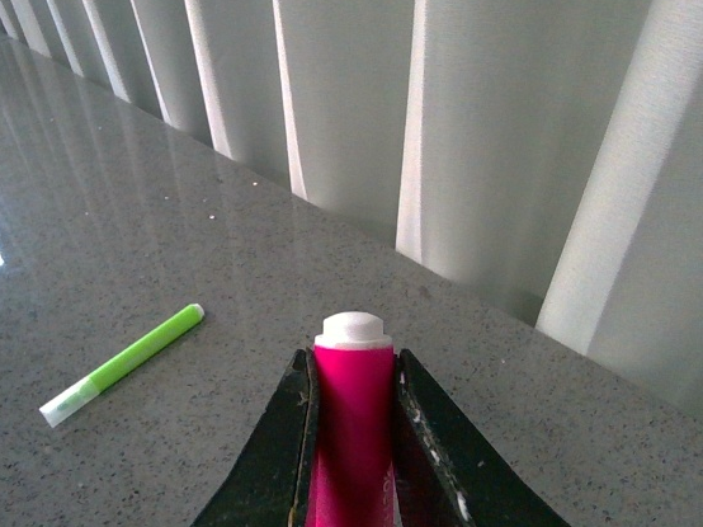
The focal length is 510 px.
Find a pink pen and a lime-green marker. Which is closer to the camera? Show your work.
Pink pen: pixel (352, 476), depth ≈ 8.9 cm
Lime-green marker: pixel (160, 337), depth ≈ 38.3 cm
Depths: 8.9 < 38.3
Closer: pink pen
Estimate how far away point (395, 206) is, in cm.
47.6
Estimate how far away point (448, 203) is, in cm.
39.7
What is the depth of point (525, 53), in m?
0.32
